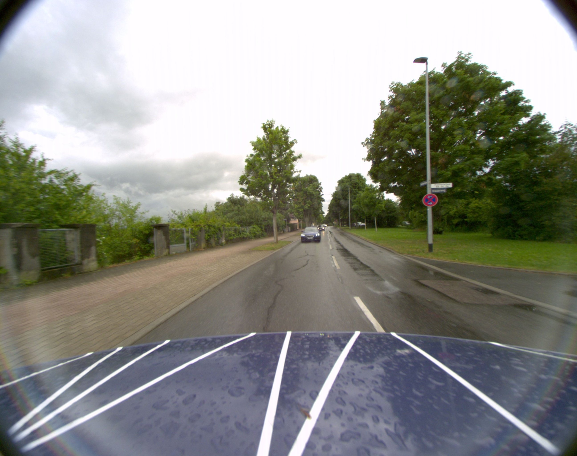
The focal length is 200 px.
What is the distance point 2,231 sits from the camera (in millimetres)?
4794

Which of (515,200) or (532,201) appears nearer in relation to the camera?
(532,201)

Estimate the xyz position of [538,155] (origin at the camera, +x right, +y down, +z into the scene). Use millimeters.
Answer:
(12210, -3640, 9927)

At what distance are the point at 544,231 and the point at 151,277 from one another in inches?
739

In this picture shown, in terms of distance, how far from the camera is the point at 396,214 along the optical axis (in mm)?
45706

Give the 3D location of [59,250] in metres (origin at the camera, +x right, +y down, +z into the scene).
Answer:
(-6.78, 0.60, 5.96)

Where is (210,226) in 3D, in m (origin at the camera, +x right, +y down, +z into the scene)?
(-5.76, -0.28, 14.76)

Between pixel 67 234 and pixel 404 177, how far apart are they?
1470 centimetres

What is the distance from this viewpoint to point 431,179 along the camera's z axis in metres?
12.1

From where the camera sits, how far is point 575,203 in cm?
1010

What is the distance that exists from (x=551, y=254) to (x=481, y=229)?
1920cm

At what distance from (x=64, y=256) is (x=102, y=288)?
2436mm

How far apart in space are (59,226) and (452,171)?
16.7 m

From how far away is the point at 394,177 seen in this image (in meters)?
11.6

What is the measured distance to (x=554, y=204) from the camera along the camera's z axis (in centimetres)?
1036

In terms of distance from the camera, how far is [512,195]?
523 inches

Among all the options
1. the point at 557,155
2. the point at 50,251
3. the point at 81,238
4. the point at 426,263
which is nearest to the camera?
the point at 50,251

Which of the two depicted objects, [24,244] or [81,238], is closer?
[24,244]

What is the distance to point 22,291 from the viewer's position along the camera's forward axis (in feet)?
16.5

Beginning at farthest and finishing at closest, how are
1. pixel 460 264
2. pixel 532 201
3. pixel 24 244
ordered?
pixel 532 201
pixel 460 264
pixel 24 244

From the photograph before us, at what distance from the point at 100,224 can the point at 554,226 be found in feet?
77.7

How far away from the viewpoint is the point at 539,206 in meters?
10.6

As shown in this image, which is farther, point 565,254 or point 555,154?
point 555,154
